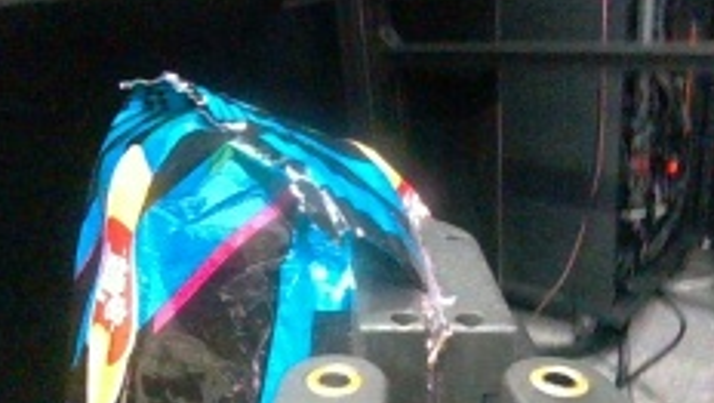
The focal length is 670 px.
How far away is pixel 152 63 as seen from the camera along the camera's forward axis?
3.729 ft

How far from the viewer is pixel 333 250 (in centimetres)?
9.9

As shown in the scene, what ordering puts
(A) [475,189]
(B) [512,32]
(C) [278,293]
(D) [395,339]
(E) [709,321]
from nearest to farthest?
(D) [395,339]
(C) [278,293]
(B) [512,32]
(A) [475,189]
(E) [709,321]

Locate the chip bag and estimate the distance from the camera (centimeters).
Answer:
[213,293], 11.0 centimeters

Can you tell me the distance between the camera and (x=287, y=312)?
101 millimetres

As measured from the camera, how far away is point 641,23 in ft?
6.11

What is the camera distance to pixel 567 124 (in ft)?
4.56

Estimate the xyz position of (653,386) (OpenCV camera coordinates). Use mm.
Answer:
(667, 416, 1490)

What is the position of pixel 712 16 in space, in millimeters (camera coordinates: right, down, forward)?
(935, -483, 1810)

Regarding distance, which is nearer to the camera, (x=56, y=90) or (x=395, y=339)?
(x=395, y=339)

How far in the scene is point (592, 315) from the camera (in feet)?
5.24

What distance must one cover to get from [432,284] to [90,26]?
109.1cm

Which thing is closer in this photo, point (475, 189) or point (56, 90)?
point (56, 90)

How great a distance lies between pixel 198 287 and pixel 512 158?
4.577 ft

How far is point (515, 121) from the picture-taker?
1.42 meters

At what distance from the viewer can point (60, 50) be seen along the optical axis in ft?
3.36

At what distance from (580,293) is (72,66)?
3.876 ft

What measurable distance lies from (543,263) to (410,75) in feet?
1.71
